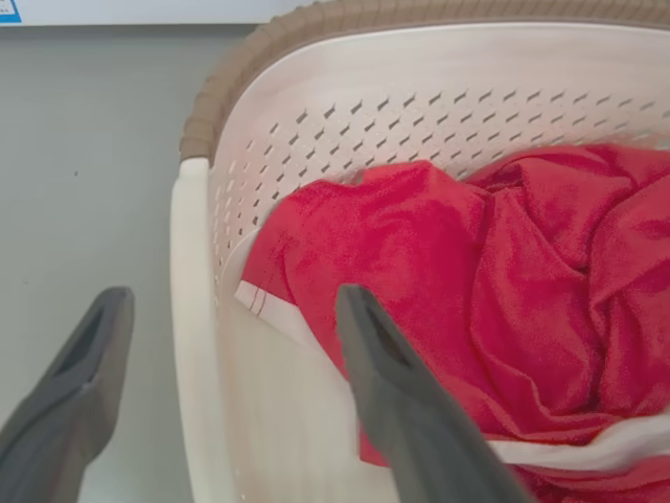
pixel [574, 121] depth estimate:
28.5 cm
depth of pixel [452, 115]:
26.6 cm
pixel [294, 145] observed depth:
24.6 cm
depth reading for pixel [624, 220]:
26.4 cm
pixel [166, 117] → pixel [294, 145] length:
11.6 cm
